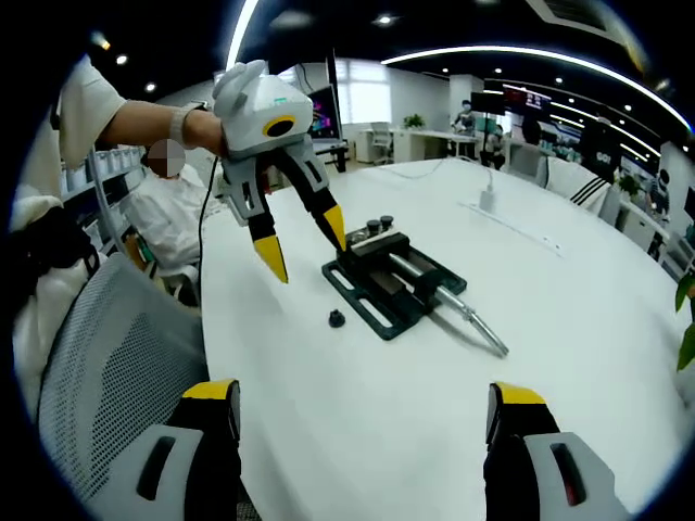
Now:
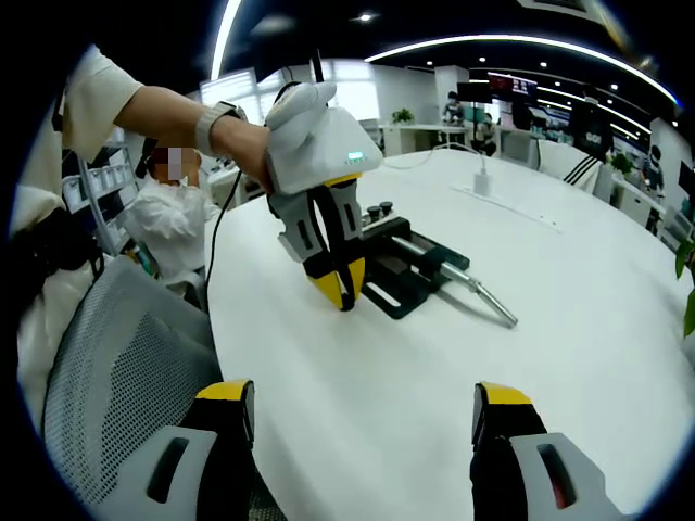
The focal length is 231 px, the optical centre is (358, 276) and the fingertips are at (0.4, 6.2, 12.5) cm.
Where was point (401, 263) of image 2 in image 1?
[396, 282]
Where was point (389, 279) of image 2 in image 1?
[383, 298]
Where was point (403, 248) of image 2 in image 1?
[400, 267]
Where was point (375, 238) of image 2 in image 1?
[372, 254]
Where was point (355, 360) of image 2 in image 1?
[343, 378]
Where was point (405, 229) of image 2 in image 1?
[404, 246]
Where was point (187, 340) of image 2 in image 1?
[178, 341]
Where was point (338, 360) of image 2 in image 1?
[326, 376]
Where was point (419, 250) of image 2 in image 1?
[416, 271]
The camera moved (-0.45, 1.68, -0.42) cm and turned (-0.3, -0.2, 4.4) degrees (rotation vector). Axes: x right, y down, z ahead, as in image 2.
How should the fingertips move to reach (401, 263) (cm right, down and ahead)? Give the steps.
Match in image 1: (396, 282)
Lens distortion: small
Without the rotation = (396, 282) rotated by (0.3, 0.2, -4.4) degrees = (397, 278)
Parallax in y = 278 - 263 = 15 px
Pixels from centre = 278 - 276 = 2 px
Depth = (focal length × move down - pixels from centre × move ahead) / parallax = (231 × 1.68 - 2 × (-0.42)) / 15 = (388.08 - (-0.84)) / 15 = 388.92 / 15 = 25.9 cm
Right of the camera = (x - centre x) × depth / focal length = (401 - 358) × 25.9 / 231 = 4.8 cm
Down from the camera = (y - centre y) × depth / focal length = (263 - 276) × 25.9 / 231 = -1.5 cm
From the fingertips = (right, down, depth) - fingertips = (4.8, -1.5, 25.9) - (0.4, 6.2, 12.5) = (4.4, -7.7, 13.4) cm
Between the fingers? no
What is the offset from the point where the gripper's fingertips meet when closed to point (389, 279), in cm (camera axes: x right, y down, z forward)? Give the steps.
Match in image 1: (383, 298)
Lens distortion: small
Without the rotation = (383, 298) rotated by (0.3, 0.2, -4.4) degrees = (385, 295)
Parallax in y = 295 - 279 = 16 px
Pixels from centre = 295 - 276 = 19 px
Depth = (focal length × move down - pixels from centre × move ahead) / parallax = (231 × 1.68 - 19 × (-0.42)) / 16 = (388.08 - (-7.98)) / 16 = 396.06 / 16 = 24.8 cm
Right of the camera = (x - centre x) × depth / focal length = (389 - 358) × 24.8 / 231 = 3.3 cm
Down from the camera = (y - centre y) × depth / focal length = (279 - 276) × 24.8 / 231 = 0.3 cm
From the fingertips = (right, down, depth) - fingertips = (3.3, 0.3, 24.8) - (0.4, 6.2, 12.5) = (2.9, -5.9, 12.3) cm
Between the fingers? no
